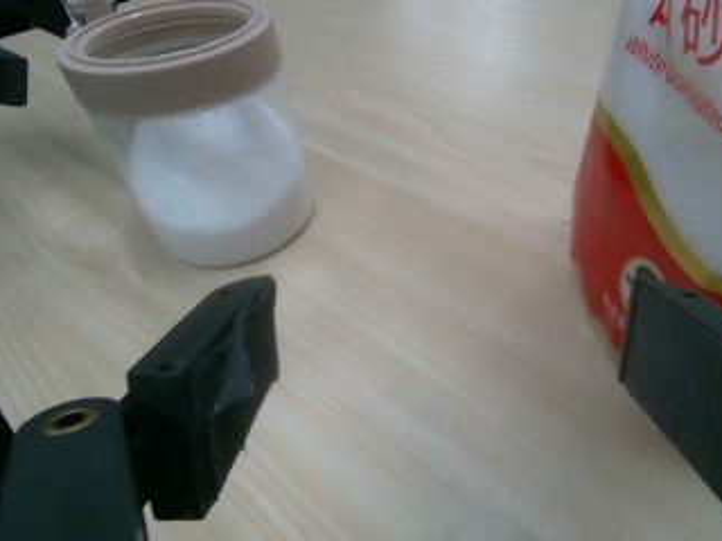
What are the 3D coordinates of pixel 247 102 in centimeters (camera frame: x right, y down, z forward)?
(-4.2, -6.3, 18.7)

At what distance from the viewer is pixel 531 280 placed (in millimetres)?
204

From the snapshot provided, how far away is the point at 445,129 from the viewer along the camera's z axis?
11.70 inches

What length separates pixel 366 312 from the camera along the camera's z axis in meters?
0.204

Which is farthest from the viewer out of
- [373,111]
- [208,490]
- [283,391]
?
[373,111]

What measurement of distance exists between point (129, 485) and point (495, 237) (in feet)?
0.639

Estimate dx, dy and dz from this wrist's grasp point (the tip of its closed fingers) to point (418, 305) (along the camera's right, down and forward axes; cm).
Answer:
(0.6, 0.8, 9.1)

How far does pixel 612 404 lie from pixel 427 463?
67mm

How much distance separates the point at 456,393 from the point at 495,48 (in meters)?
0.300

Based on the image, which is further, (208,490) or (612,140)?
(612,140)

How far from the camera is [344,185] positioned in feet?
0.882

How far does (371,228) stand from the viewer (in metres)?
0.241

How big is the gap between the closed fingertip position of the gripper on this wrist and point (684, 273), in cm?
7.2

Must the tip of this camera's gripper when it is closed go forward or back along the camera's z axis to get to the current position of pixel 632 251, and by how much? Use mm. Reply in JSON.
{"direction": "forward", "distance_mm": 35}

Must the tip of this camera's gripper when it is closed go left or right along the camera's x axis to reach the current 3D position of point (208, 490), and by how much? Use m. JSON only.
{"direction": "left", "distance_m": 0.040}

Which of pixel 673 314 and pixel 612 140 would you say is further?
pixel 612 140

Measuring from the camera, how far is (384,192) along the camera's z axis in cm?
26.0

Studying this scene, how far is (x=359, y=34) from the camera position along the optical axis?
0.420 metres

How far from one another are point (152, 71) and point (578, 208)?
0.518ft

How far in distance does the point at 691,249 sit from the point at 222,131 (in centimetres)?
16.1

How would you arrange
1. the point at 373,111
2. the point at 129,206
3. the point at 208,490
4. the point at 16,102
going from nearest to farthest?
the point at 208,490 < the point at 16,102 < the point at 129,206 < the point at 373,111

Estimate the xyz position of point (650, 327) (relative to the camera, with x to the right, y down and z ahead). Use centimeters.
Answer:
(5.4, 1.1, 8.7)

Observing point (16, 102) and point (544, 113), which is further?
point (544, 113)

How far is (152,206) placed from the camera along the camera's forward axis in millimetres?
214

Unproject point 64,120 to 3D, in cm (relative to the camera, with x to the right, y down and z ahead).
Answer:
(-21.1, -10.7, 36.8)

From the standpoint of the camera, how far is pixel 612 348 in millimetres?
175

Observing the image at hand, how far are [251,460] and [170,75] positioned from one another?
0.130 metres
